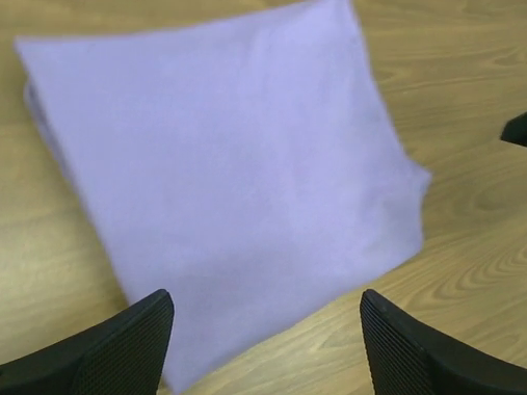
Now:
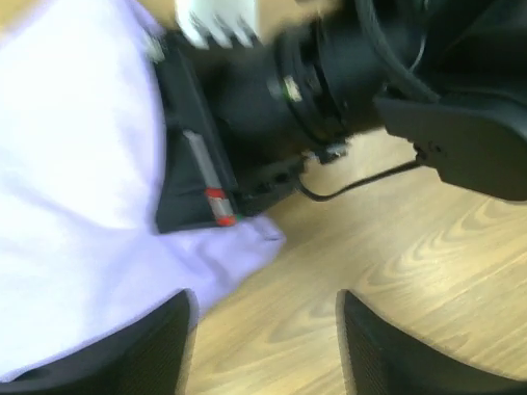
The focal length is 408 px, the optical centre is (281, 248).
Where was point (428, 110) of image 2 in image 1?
out of view
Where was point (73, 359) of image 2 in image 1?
on the gripper
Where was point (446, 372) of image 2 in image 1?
on the gripper
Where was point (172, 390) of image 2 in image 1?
on the gripper
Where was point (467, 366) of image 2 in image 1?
on the gripper
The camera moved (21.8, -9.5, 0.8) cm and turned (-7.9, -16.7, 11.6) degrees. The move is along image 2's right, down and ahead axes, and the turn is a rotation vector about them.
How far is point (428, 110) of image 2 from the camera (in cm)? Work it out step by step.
In image 1: out of view, so can't triangulate
Depth ≈ 11.7 cm
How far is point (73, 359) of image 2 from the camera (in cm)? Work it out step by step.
In image 1: it moves with the camera, so can't triangulate
Depth ≈ 8.6 cm
